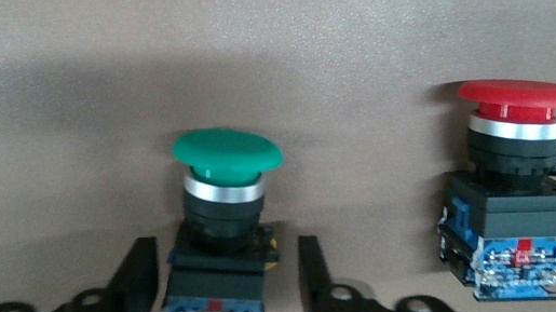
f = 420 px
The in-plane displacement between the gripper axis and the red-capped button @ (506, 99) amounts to 9.6 cm right and 6.3 cm up.
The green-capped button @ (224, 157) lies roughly 5.0 cm from the fingertips.
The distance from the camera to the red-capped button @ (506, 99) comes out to 14.1 cm.
